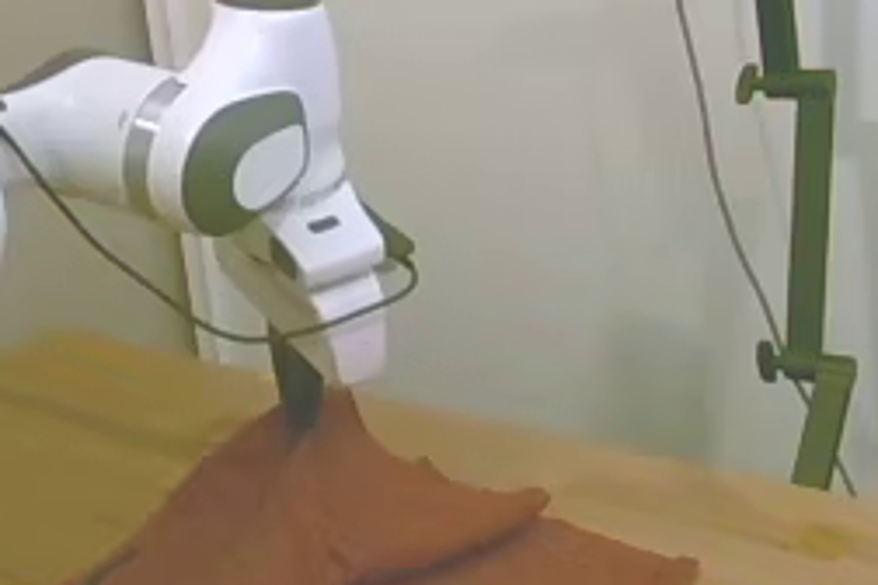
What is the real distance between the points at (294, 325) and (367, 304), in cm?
7.4
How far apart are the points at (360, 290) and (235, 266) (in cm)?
15.8
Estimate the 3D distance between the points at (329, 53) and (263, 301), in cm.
20.8
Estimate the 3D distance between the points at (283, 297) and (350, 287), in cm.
7.4
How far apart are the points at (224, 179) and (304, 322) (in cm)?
16.7
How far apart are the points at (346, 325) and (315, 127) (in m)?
0.13
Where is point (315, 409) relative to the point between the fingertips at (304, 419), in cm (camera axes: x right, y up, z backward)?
0.7, 1.0, 1.3
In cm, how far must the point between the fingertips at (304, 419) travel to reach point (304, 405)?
2.5
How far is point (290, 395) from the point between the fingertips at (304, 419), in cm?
3.3
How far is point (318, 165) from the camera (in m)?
0.91
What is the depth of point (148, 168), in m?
0.82
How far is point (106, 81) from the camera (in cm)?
85.8
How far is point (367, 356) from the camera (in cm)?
90.9
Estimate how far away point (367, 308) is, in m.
0.90
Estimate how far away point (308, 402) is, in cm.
102.1
